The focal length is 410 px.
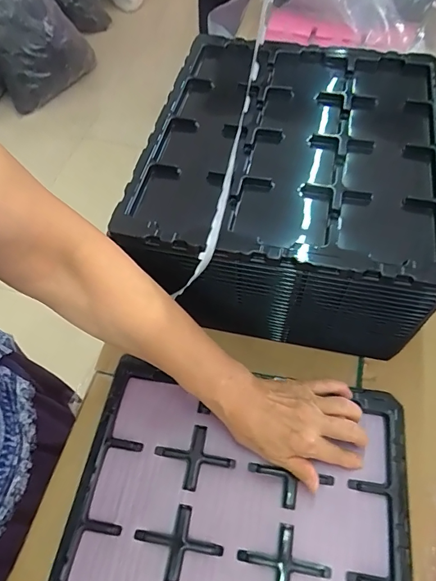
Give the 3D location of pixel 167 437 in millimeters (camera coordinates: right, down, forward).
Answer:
(-58, 168, 474)

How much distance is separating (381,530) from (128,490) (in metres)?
0.261

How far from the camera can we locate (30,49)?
1719mm

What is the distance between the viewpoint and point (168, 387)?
1.654ft

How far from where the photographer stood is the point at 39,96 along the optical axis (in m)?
1.764

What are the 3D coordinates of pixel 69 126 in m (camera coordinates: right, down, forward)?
(-0.710, -0.784, 1.993)

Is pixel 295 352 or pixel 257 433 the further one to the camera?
pixel 295 352

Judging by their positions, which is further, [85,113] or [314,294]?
[85,113]

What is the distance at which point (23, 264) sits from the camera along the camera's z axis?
0.327m

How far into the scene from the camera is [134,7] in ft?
7.306

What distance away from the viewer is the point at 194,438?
1.550 feet

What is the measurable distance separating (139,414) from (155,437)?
34mm

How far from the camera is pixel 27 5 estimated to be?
1.704 metres

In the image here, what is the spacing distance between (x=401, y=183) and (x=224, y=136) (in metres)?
0.218

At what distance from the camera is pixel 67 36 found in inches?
68.92

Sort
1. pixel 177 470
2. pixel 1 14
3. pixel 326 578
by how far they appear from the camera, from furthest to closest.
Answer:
pixel 1 14 > pixel 177 470 > pixel 326 578

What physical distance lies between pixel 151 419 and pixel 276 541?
0.605ft

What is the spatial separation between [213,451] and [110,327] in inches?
7.52

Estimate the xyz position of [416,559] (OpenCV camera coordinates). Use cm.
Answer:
(19.1, 25.9, 39.7)

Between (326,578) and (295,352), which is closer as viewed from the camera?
(326,578)

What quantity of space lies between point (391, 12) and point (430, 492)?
0.929 m

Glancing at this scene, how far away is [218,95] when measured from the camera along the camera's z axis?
54.9 cm

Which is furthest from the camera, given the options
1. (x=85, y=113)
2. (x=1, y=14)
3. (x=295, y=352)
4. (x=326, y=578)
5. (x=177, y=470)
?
(x=85, y=113)
